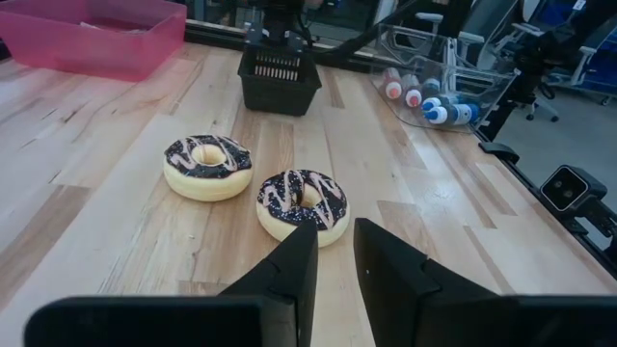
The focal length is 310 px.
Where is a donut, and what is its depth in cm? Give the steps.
Location: (206, 165)
Endpoints: (164, 168), (252, 168)
Apparent size = 252 - 164 = 88 px
Actual size ≈ 7.7 cm
Distance from the camera = focal length * actual size / apparent size = 310 * 7.7 / 88 = 27.1 cm
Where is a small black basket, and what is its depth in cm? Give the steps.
Location: (281, 83)
Endpoints: (241, 76), (320, 87)
Apparent size = sqrt((320 - 241)^2 + (87 - 76)^2) = 80 px
Actual size ≈ 10.5 cm
Distance from the camera = focal length * actual size / apparent size = 310 * 10.5 / 80 = 40.7 cm
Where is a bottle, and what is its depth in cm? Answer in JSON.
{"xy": [450, 115], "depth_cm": 51.7}
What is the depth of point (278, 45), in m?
0.646
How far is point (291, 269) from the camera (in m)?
0.068
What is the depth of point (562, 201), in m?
0.370
